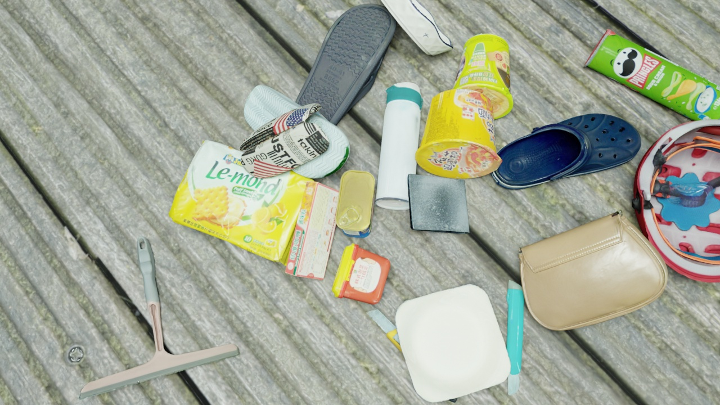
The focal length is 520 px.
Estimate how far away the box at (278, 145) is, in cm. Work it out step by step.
Edges: (242, 164), (318, 126)
True size parallel to the image plane ≈ 13.9 cm
Apparent size = sqrt((318 - 242)^2 + (164 - 126)^2) = 85 px
Distance = focal length * true size / apparent size = 520 * 13.9 / 85 = 85.0 cm
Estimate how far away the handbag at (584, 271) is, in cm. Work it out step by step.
Edges: (525, 302), (658, 252)
True size parallel to the image plane ≈ 22.0 cm
Apparent size = sqrt((658 - 525)^2 + (302 - 252)^2) = 142 px
Distance = focal length * true size / apparent size = 520 * 22.0 / 142 = 80.6 cm
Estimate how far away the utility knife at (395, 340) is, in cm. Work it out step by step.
Edges: (372, 309), (452, 402)
True size parallel to the image plane ≈ 20.2 cm
Apparent size = sqrt((452 - 372)^2 + (402 - 309)^2) = 123 px
Distance = focal length * true size / apparent size = 520 * 20.2 / 123 = 85.4 cm
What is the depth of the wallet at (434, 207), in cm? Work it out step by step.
Edges: (409, 203), (467, 203)
True size parallel to the image plane ≈ 9.8 cm
Apparent size = 467 - 409 = 58 px
Distance = focal length * true size / apparent size = 520 * 9.8 / 58 = 87.9 cm
